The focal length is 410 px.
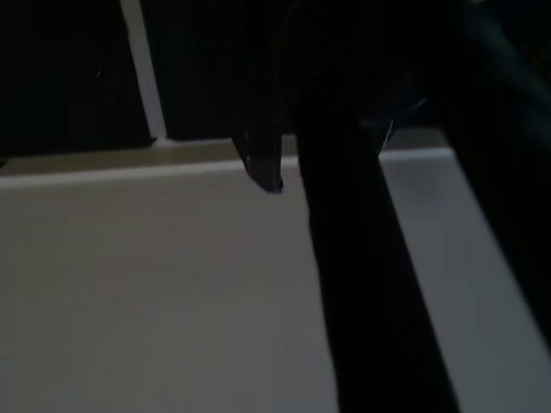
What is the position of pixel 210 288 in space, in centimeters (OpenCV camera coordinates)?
(-7.1, 9.1, 45.1)

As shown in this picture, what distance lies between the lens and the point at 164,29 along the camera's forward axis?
2.120 feet

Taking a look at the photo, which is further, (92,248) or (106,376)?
(92,248)

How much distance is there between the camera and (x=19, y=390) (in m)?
0.353

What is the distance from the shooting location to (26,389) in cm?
35.4

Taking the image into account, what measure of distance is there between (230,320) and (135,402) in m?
0.115

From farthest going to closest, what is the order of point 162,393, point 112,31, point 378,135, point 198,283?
point 112,31 → point 198,283 → point 162,393 → point 378,135

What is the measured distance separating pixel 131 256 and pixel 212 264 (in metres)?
0.105

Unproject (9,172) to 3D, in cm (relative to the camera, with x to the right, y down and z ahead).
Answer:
(-45.8, -5.8, 70.4)

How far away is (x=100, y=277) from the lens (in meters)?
0.473

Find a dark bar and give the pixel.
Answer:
[370, 313]

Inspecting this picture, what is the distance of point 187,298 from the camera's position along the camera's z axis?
0.440m

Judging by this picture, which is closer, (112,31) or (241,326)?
(241,326)

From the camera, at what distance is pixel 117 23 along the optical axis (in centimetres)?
64.1

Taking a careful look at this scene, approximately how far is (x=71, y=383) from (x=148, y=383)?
7.0 centimetres

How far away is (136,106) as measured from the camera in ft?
2.329

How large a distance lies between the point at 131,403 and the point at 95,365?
5.8cm

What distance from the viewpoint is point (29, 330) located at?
0.411 m
